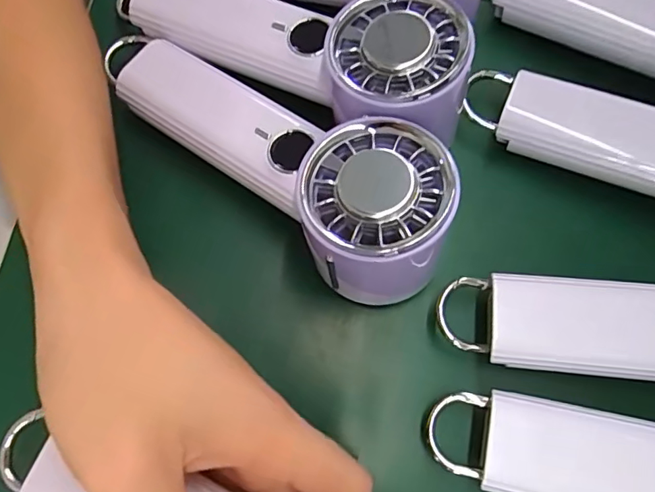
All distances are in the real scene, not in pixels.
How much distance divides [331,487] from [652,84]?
0.26 meters

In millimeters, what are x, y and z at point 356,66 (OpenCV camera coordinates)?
(13, -78, 227)

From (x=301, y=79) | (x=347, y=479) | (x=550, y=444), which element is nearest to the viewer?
(x=347, y=479)

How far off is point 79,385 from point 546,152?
0.23m

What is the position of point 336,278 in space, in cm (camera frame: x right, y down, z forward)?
(0.4, 1.4, 22.5)

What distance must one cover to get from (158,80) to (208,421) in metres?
0.17

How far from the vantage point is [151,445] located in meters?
0.15

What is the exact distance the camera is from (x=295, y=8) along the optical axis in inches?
10.40

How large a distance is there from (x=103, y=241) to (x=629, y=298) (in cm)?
21.5

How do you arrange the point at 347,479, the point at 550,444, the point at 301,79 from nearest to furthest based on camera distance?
the point at 347,479 < the point at 550,444 < the point at 301,79

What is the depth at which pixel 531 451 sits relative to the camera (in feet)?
0.69

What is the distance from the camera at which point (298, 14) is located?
0.847 ft

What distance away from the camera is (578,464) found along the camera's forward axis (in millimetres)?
207

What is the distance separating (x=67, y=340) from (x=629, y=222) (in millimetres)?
260

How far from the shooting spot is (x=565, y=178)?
267 mm

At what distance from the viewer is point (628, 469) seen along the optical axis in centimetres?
20.3

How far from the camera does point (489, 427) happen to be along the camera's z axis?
0.22 metres

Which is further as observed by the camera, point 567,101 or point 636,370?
point 567,101

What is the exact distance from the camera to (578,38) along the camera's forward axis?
10.62 inches

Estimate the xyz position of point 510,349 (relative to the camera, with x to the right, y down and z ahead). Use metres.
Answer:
(0.078, 0.044, 0.224)

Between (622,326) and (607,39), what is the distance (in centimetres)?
14.4

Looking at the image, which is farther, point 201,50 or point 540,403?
point 201,50

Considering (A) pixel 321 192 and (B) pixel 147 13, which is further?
(B) pixel 147 13
